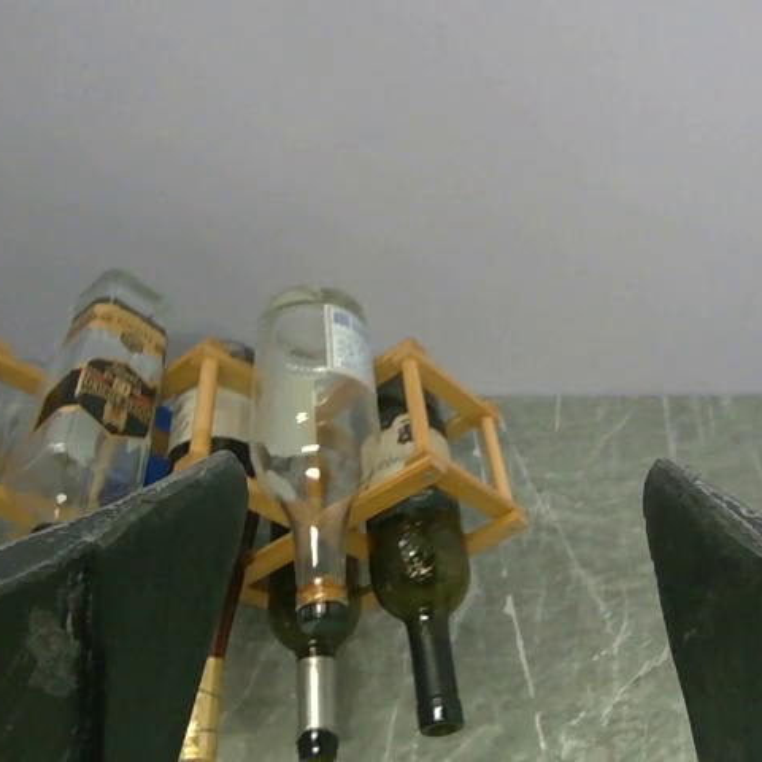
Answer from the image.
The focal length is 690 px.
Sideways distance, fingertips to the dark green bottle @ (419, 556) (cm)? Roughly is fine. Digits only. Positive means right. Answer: -3
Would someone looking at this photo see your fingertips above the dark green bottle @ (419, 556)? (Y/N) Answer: Y
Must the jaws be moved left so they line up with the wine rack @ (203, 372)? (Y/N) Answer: Y
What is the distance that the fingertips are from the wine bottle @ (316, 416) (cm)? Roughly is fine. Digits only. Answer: 33
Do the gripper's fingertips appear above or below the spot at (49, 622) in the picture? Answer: above
